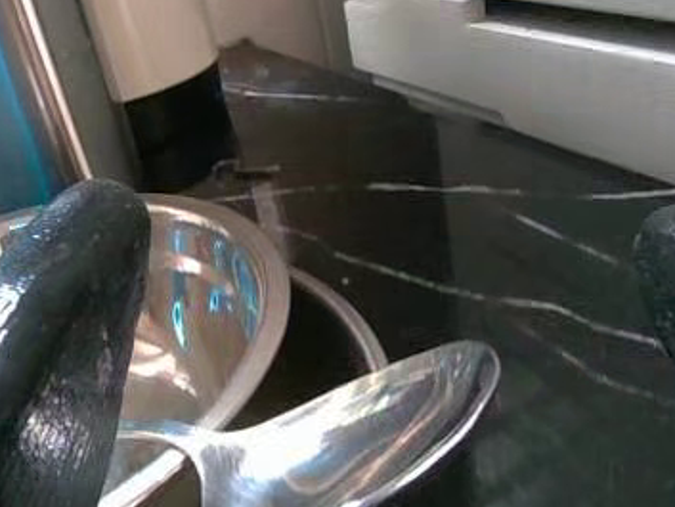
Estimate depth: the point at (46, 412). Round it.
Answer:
7 centimeters
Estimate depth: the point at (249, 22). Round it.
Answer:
62 centimeters
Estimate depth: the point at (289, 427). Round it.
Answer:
14 centimeters
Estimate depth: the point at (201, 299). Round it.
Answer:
20 centimeters
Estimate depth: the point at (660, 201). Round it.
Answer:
30 centimeters
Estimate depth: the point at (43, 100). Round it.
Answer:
28 centimeters
